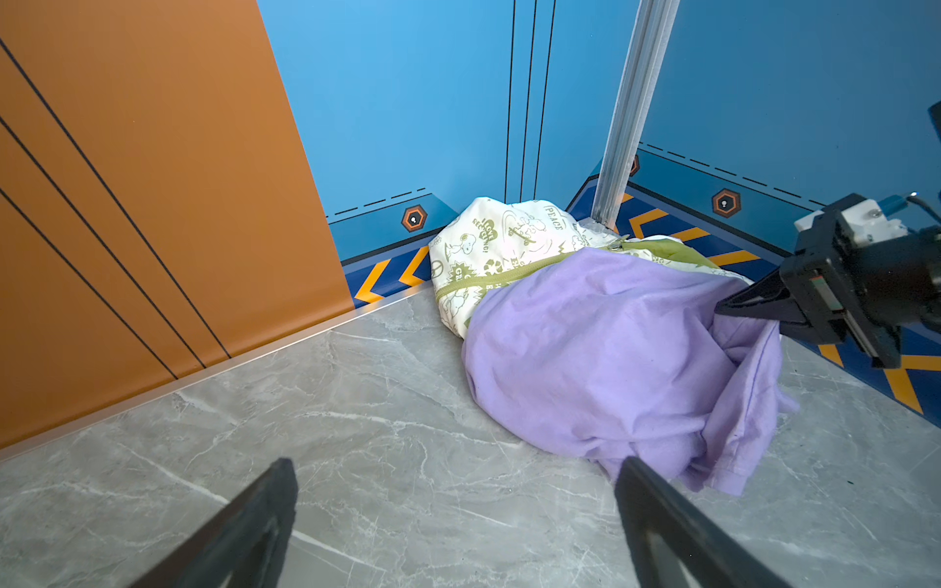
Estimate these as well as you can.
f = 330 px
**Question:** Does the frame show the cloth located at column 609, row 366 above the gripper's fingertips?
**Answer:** yes

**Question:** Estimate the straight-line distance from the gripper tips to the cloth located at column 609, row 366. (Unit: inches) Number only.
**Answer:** 11.6

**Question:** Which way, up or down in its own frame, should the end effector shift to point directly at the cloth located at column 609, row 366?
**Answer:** down

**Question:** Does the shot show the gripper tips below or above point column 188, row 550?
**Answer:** above

